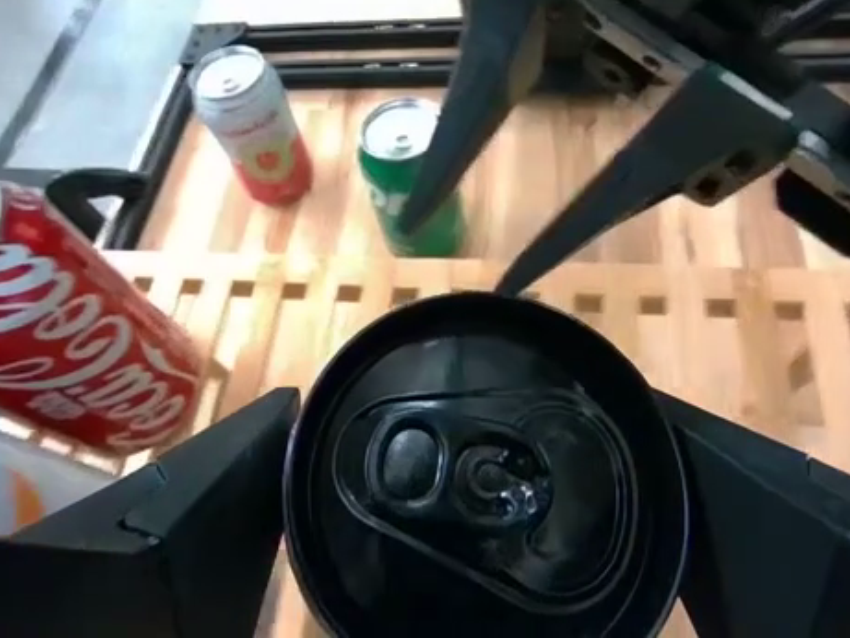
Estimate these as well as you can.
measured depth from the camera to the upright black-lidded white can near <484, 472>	8.6 centimeters.
